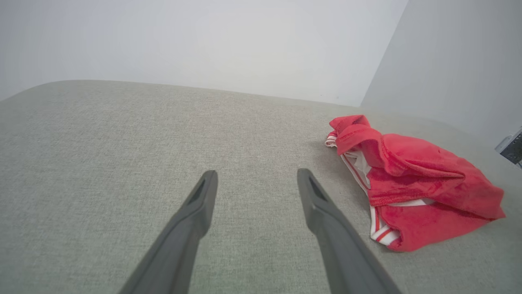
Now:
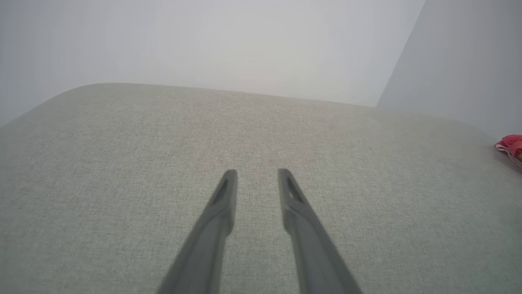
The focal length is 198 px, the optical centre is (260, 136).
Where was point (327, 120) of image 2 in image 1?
[310, 121]
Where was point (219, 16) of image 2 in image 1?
[198, 10]
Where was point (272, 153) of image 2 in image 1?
[251, 157]
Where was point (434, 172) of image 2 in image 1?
hidden
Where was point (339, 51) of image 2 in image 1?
[323, 49]
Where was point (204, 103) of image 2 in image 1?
[180, 102]
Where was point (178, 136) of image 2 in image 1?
[148, 139]
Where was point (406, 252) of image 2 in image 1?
[391, 263]
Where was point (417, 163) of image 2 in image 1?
hidden
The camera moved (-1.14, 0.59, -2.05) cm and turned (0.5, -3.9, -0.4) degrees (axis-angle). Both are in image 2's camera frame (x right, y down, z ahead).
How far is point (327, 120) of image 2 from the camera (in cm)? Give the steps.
Match in image 1: (310, 121)
Lens distortion: small
With the camera's turn undone = (310, 121) rotated by (-0.5, 3.9, 0.4) degrees = (325, 123)
Shift in y = 123 - 120 = 3 px, too small to triangulate
Estimated depth: about 37.8 cm
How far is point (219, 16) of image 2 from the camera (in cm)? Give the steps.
Match in image 1: (198, 10)
Lens distortion: small
With the camera's turn undone = (198, 10) rotated by (-0.5, 3.9, 0.4) degrees = (214, 14)
Shift in x = 214 - 219 = -5 px, too small to triangulate
Estimated depth: about 56.7 cm
